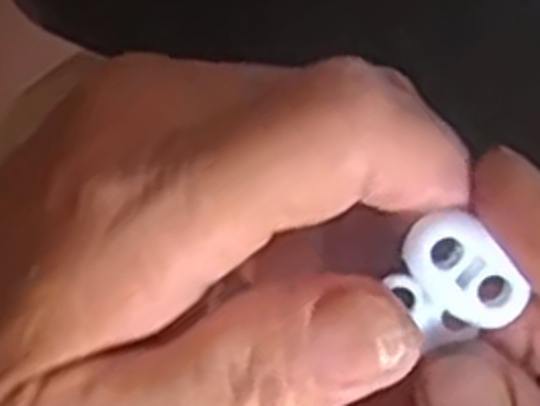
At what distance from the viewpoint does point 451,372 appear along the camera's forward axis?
0.696ft

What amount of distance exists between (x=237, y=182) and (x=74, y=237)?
28 millimetres

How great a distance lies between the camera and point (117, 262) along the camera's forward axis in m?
0.203

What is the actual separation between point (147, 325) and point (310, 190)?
35 mm

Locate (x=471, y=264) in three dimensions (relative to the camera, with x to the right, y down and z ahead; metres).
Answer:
(0.033, 0.010, 0.211)

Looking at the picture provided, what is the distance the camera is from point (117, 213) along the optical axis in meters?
0.204

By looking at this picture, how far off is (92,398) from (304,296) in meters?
0.037

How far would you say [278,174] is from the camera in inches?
7.81

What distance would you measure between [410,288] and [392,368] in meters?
0.014

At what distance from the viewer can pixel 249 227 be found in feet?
0.665

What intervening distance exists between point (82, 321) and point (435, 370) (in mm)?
57

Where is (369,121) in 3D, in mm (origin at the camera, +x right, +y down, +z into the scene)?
(15, -12, 198)

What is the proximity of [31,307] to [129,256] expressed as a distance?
1.9cm

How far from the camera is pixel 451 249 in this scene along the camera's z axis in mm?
213

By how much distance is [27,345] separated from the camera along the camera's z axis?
8.28 inches

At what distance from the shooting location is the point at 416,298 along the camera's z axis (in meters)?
0.214

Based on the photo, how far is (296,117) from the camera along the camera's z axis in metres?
0.198

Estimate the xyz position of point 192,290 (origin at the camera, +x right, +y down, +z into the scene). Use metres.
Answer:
(-0.012, 0.014, 0.210)
